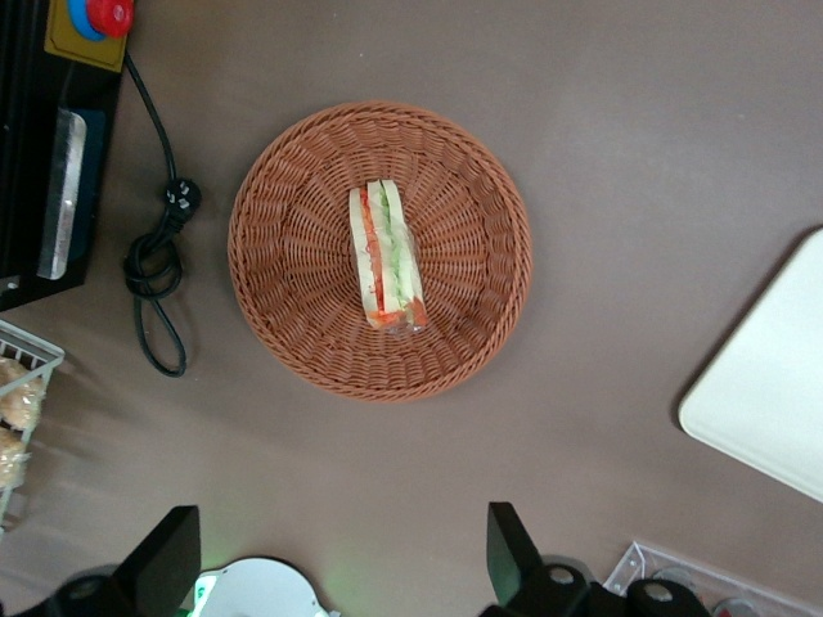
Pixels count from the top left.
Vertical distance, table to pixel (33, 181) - 12 centimetres
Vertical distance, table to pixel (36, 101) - 13 centimetres
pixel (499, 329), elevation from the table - 6 centimetres
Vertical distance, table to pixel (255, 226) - 4 centimetres
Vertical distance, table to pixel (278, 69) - 0 centimetres
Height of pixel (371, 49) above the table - 0 centimetres
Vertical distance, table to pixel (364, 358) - 2 centimetres
